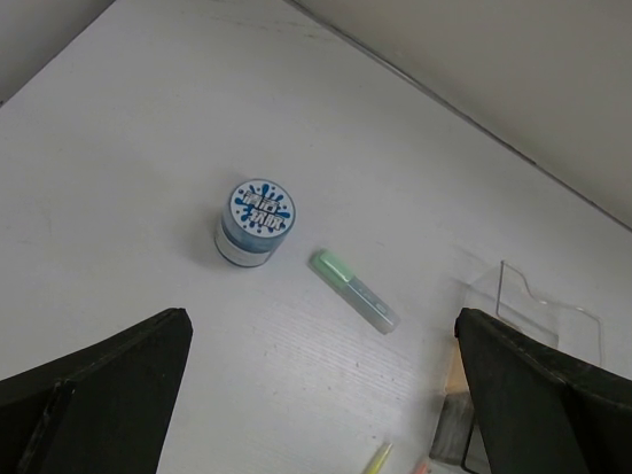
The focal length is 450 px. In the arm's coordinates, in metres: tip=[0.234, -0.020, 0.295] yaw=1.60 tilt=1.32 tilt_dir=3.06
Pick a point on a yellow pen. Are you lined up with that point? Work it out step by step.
Yellow pen: at (379, 459)
Where the gripper would land if lowered vertically: (206, 408)
Gap right in the picture ≈ 0.170 m
Gap up in the picture ≈ -0.043 m
Picture right, in the arm's axes = (cos(yaw), sin(yaw)) = (cos(1.60), sin(1.60)) = (-0.029, 1.000)
Picture up, in the arm's axes = (-sin(yaw), cos(yaw)) = (-1.000, -0.029)
Move = gap right × picture right + gap up × picture up = 0.170 × (-0.029, 1.000) + (-0.043) × (-1.000, -0.029) = (0.038, 0.171) m
Goal = tip + move = (0.234, -0.020) + (0.038, 0.171) = (0.272, 0.151) m
Length of the move = √(0.038² + 0.171²) = 0.175 m
Lined up (within 0.02 m)? 0.175 ≥ 0.02, so no
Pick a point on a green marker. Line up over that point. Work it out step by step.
Green marker: at (330, 267)
Where the gripper would land if lowered vertically: (206, 408)
Gap right in the picture ≈ 0.111 m
Gap up in the picture ≈ 0.146 m
Picture right, in the arm's axes = (cos(yaw), sin(yaw)) = (cos(1.60), sin(1.60)) = (-0.029, 1.000)
Picture up, in the arm's axes = (-sin(yaw), cos(yaw)) = (-1.000, -0.029)
Move = gap right × picture right + gap up × picture up = 0.111 × (-0.029, 1.000) + 0.146 × (-1.000, -0.029) = (-0.149, 0.107) m
Goal = tip + move = (0.234, -0.020) + (-0.149, 0.107) = (0.085, 0.087) m
Length of the move = √((-0.149)² + 0.107²) = 0.183 m
Lined up to begin with (within 0.02 m)? 0.183 ≥ 0.02, so no
